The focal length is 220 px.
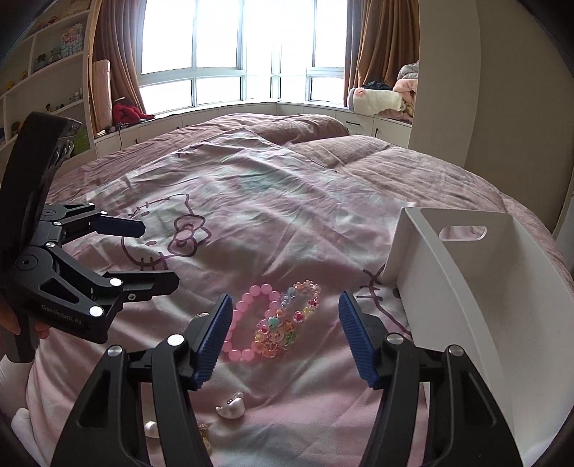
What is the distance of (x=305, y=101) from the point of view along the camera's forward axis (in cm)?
214.2

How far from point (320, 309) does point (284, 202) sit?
179mm

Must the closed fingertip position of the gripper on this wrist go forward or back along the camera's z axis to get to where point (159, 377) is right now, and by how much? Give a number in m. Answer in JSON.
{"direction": "back", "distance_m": 0.078}

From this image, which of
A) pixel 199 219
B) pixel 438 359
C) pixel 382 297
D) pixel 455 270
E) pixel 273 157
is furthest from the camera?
pixel 273 157

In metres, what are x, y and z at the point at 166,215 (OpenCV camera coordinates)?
(-0.180, -0.035, 0.293)

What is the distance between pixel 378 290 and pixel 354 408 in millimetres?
131

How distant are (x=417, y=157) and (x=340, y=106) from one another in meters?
1.441

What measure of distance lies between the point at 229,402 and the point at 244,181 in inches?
13.23

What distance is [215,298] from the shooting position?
219mm

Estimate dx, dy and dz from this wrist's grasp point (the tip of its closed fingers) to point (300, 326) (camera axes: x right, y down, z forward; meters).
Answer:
(0.012, 0.048, 0.073)

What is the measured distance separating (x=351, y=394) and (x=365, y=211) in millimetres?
266

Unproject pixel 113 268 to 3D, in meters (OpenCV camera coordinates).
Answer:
(-0.220, 0.037, 0.215)

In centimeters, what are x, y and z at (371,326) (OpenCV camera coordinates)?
(3.7, 3.8, 8.6)

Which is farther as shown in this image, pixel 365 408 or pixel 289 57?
pixel 289 57

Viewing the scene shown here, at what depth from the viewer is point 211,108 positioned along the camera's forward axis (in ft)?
5.073

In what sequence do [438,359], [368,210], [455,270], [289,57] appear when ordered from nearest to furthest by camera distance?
1. [438,359]
2. [455,270]
3. [368,210]
4. [289,57]

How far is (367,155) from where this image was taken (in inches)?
23.94

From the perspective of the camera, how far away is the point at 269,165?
16.22 inches

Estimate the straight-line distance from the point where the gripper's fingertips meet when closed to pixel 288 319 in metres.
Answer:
0.089

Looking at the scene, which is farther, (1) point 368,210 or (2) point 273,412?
(1) point 368,210

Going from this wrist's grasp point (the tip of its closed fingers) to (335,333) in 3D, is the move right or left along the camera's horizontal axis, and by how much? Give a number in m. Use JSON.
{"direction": "right", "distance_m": 0.045}

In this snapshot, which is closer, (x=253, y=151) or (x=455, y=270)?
(x=455, y=270)

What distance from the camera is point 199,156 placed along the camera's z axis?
45.6 centimetres

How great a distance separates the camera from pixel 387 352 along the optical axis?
0.070 meters

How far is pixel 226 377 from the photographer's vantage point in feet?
0.526

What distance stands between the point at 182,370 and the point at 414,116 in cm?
145.2

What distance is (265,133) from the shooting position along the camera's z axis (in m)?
0.590
